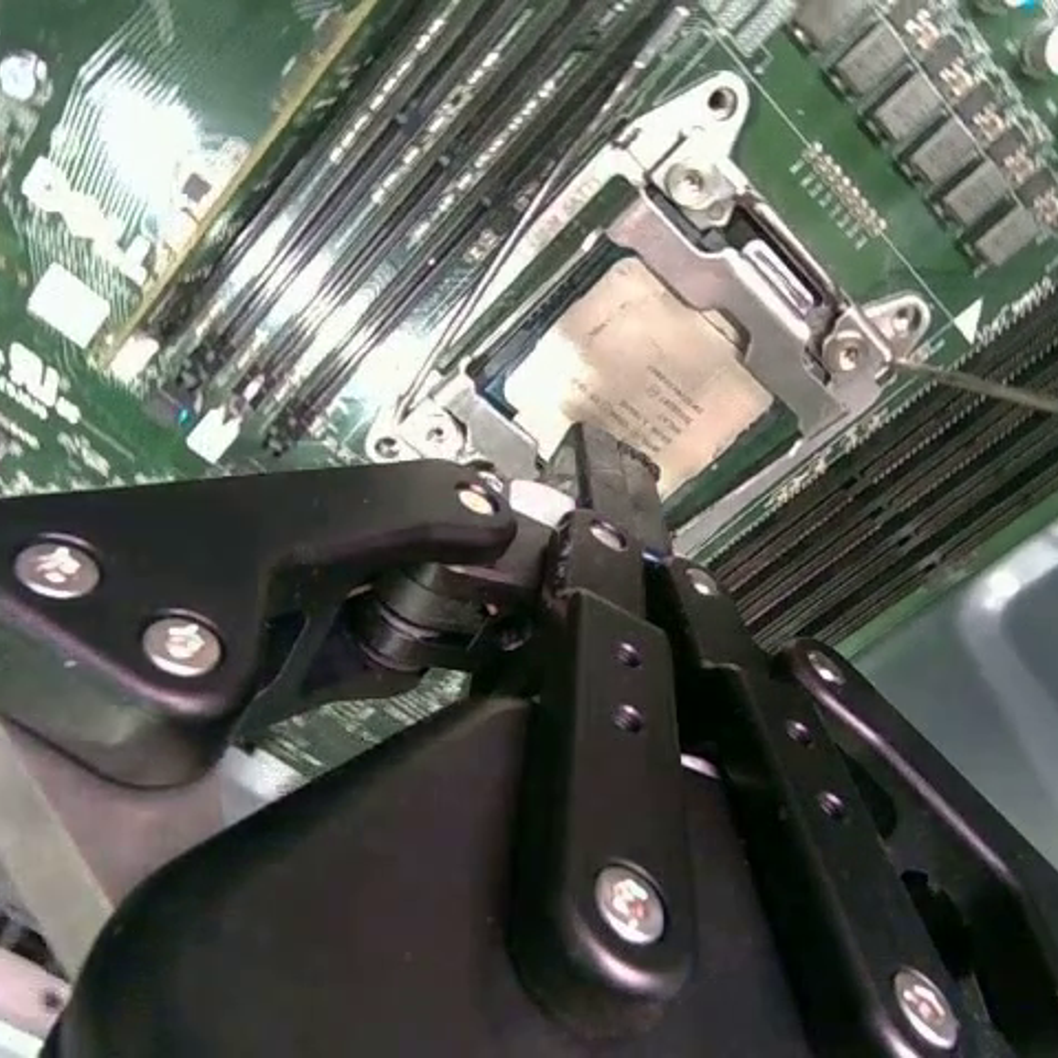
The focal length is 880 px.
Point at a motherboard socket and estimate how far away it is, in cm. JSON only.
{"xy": [728, 214], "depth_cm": 16.3}
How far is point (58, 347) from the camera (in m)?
0.183
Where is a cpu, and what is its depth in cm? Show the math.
Position in the image: (649, 373)
Opposite edges: (565, 314), (709, 466)
Size in the image = √((709 − 565)² + (466 − 314)²) = 209 px
Real size ≈ 4.4 cm
Depth = focal length × real size / size in the image = 880 × 4.4 / 209 = 18.5 cm
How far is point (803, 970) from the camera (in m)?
0.073
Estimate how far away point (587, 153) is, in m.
0.160
